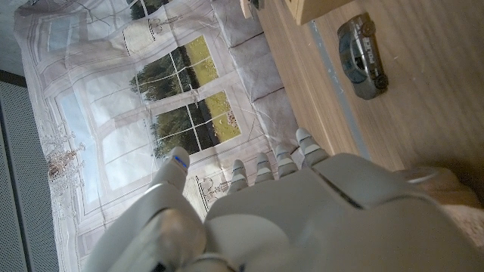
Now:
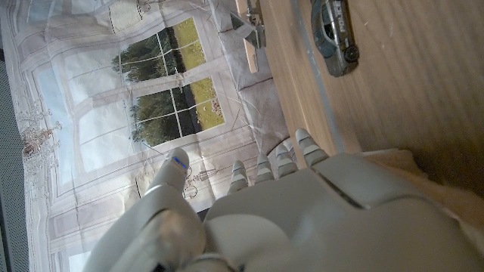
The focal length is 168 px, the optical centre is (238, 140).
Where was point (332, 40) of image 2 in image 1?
[362, 70]
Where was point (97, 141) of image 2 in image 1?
[121, 160]
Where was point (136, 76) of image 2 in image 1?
[153, 95]
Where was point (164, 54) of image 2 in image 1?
[178, 72]
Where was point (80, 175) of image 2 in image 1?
[106, 193]
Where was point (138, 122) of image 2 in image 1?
[159, 139]
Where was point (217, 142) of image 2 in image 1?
[235, 153]
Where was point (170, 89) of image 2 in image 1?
[186, 105]
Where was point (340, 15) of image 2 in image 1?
[369, 49]
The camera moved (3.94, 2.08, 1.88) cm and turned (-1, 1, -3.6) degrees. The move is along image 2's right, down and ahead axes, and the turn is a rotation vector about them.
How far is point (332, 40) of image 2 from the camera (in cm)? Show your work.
Same point in image 1: (362, 70)
Lens distortion: small, but non-square pixels can throw off triangulation
Depth by eye ≈ 14.1 cm
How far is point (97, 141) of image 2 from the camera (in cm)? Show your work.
Same point in image 1: (121, 160)
Lens distortion: small
With the camera's turn undone = (121, 160) rotated by (1, -1, 3.6) degrees = (116, 150)
Shift in x = 116 - 97 = 19 px
Pixels from centre = 116 - 238 = -122 px
Depth = (focal length × move right - pixels from centre × move ahead) / shift = (168 × 3.94 - (-122) × 1.88) / 19 = (661.92 - (-229.36)) / 19 = 891.28 / 19 = 46.9 cm
